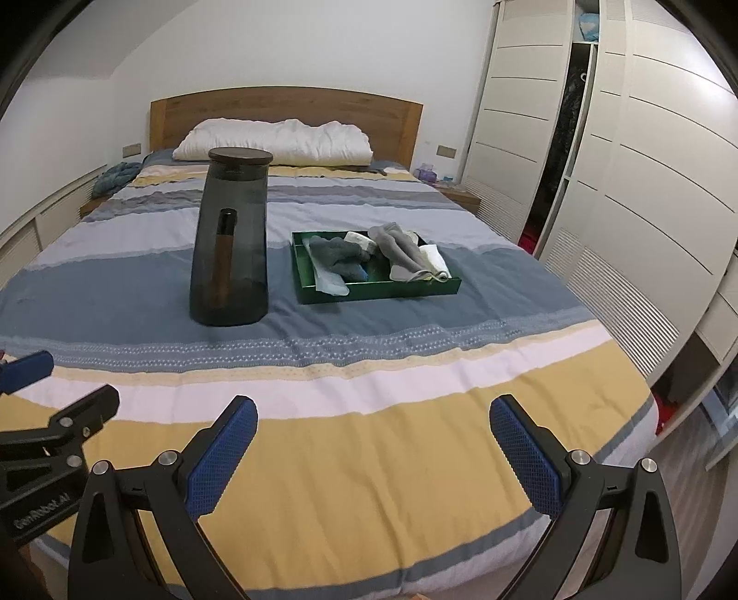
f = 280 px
Camera-to-pale insole seen at (330, 280) range (mm)? -> Estimated at 439 millimeters.
Between the green tray seen at (383, 292) and the tall dark smoky pitcher seen at (231, 240), which is further from where the shot was taken? -> I'd go with the green tray.
In this image, is the white pillow seen at (277, 143) over 600 millimeters away from the camera? -> yes
How far from the camera would you say the spot at (279, 491) is (mm)? -> It's roughly 226 millimeters from the lens.
need distance the tall dark smoky pitcher seen at (231, 240) to the grey cloth seen at (399, 247)
I need it in mm. -> Around 306 millimeters.
